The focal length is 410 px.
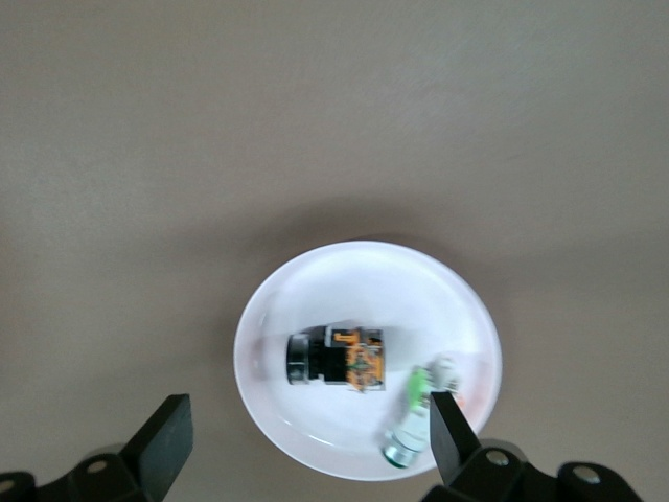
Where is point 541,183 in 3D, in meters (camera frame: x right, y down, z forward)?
(0.132, -0.044, 0.259)

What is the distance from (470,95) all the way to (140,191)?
231 mm

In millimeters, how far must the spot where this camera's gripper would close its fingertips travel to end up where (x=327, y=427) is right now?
166

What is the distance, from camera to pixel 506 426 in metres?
0.302

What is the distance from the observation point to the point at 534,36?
9.41 inches

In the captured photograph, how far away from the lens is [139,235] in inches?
11.53

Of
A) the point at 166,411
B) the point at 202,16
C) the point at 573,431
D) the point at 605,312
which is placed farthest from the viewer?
the point at 573,431

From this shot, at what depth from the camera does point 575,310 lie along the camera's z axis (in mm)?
276

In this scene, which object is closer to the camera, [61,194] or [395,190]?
[395,190]

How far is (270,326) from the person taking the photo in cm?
29.5

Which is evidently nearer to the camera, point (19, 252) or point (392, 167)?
point (392, 167)

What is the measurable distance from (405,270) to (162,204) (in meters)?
0.176

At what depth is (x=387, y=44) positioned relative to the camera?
0.248 meters

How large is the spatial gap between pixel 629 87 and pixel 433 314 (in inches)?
7.24

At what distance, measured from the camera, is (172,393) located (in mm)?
322

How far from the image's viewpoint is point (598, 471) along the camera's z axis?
9.4 centimetres

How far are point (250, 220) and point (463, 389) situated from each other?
0.191m

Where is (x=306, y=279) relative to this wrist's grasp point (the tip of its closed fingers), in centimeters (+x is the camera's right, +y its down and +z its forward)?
(-1.0, -4.1, 12.0)

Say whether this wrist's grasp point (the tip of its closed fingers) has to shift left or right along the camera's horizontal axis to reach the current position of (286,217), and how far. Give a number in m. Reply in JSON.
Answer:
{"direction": "left", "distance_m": 0.024}

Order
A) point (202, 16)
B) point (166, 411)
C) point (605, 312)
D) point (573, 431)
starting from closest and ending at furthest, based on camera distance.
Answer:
point (166, 411), point (202, 16), point (605, 312), point (573, 431)

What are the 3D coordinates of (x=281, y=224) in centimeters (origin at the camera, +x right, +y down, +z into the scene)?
(-3.8, -2.0, 28.1)

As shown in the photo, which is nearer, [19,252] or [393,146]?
[393,146]

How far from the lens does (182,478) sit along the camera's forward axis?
34.0cm

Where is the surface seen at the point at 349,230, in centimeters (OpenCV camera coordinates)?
(0.9, -1.5, 27.8)

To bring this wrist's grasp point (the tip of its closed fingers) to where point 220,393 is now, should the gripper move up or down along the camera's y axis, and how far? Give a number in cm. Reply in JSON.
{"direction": "down", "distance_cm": 5.1}

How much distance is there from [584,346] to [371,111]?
220mm

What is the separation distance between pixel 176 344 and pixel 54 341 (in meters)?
0.102
